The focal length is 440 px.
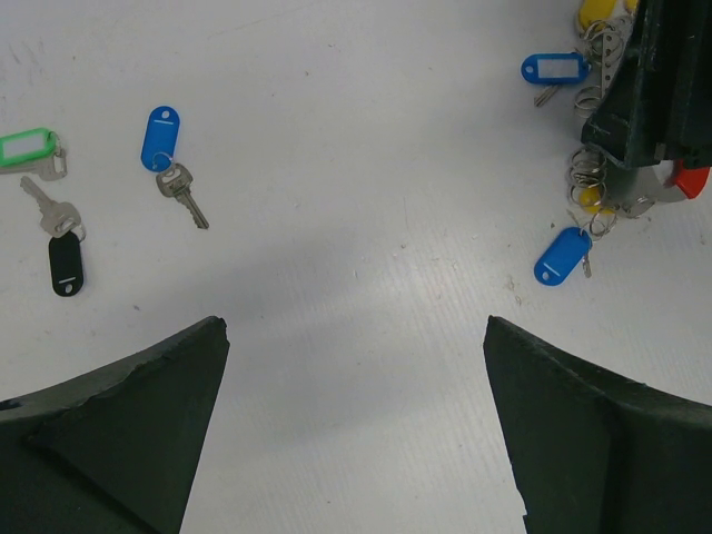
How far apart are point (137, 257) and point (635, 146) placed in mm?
324

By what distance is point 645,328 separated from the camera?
313 millimetres

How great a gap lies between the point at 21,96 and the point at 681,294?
19.77 inches

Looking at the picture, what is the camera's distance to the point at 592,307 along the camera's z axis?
31.3cm

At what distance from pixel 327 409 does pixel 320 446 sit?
26 mm

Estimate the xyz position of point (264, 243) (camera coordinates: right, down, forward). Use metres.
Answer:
(-0.066, -0.020, 0.312)

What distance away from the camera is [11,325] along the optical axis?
1.004 feet

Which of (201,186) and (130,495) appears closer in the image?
(130,495)

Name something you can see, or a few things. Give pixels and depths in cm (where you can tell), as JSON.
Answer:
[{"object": "blue cap", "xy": [168, 156], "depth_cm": 31.0}, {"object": "keyring", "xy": [692, 179]}]

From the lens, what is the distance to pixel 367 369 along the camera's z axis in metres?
0.308

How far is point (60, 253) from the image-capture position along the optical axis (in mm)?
303

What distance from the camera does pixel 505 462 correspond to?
1.006ft

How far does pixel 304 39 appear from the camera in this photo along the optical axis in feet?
1.049

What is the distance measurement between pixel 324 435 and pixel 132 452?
0.766 ft

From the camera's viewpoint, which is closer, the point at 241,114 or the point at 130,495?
the point at 130,495

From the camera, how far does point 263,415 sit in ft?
1.003

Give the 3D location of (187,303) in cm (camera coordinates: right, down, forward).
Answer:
(-12.0, 2.3, 30.9)
